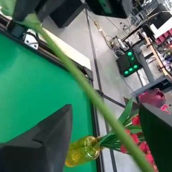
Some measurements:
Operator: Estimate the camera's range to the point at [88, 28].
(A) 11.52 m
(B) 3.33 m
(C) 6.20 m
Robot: B
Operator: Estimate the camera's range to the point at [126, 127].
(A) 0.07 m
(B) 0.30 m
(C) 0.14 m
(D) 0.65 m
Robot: B
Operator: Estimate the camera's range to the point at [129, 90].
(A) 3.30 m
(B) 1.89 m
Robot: A
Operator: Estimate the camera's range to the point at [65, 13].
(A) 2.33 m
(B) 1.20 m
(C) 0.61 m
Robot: A
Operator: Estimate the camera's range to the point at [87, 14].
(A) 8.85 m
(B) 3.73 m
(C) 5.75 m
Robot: B
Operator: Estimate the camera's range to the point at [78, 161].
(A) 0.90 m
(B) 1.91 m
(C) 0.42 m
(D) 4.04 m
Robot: C
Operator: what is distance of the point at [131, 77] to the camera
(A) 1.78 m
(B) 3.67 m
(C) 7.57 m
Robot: B
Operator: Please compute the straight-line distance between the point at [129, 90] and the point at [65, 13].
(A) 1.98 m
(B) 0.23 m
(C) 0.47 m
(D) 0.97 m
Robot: A
